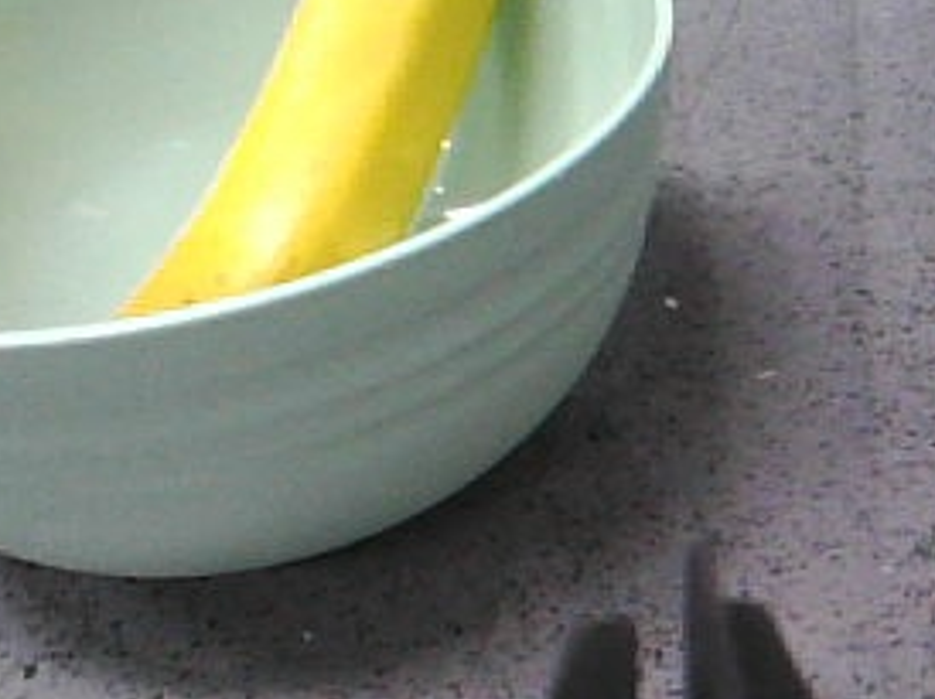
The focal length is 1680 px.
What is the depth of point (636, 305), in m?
0.43
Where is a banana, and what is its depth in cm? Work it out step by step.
Location: (332, 155)
Edges: (281, 41), (450, 132)
Size in the image = sqrt((450 - 281)^2 + (132 - 41)^2) = 192 px
Physical size ≈ 4.3 cm
Distance from the camera = focal length * physical size / size in the image = 1680 * 4.3 / 192 = 37.6 cm
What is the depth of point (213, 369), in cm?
26.9
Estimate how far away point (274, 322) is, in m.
0.27
